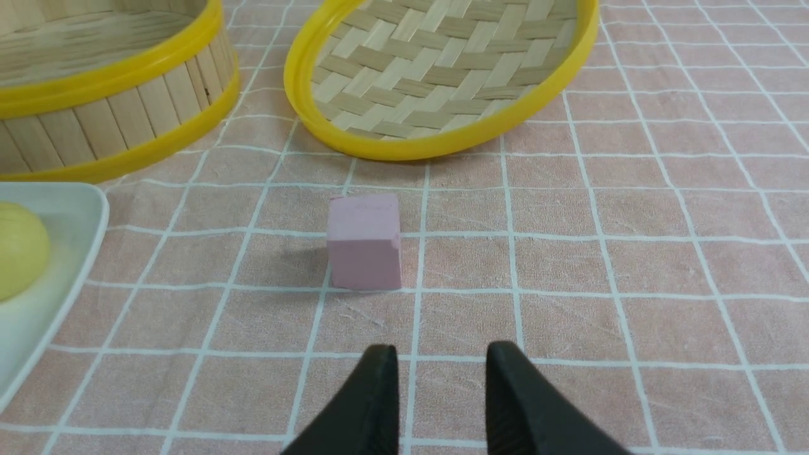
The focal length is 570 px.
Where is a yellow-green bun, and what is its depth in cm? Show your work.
Pixel: (19, 256)
Opposite edges: (25, 208), (25, 289)
Apparent size = 289 - 208 = 81 px
Actual size ~ 4.0 cm
Depth = focal length * actual size / apparent size = 570 * 4.0 / 81 = 28.1 cm
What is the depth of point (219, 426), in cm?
24.0
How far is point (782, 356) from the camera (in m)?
0.254
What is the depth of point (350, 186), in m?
0.356
